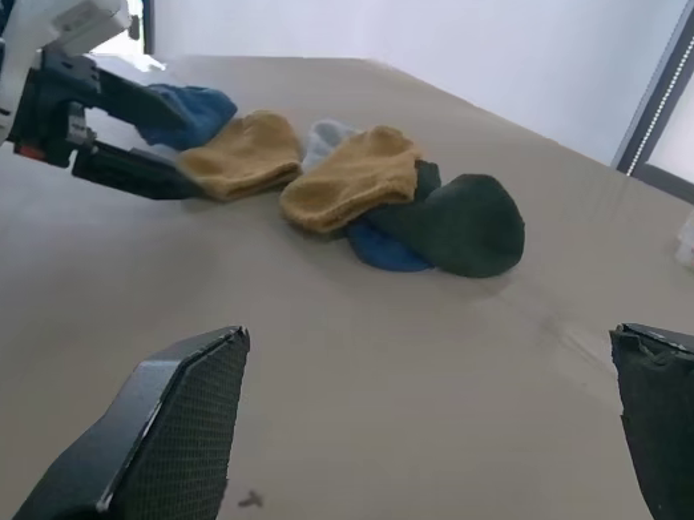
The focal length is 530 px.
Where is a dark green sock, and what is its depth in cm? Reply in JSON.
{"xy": [463, 226], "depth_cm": 35.8}
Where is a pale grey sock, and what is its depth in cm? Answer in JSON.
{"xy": [327, 133], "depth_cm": 49.4}
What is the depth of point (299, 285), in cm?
31.7
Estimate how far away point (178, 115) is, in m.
0.410
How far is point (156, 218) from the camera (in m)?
0.342
